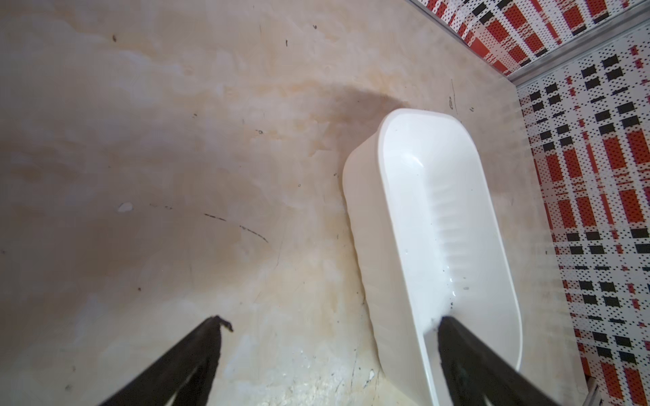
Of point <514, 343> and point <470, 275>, point <514, 343> is higher.
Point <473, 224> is 4 centimetres above the table.
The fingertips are 8 centimetres off the table.
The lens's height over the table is 17 centimetres.
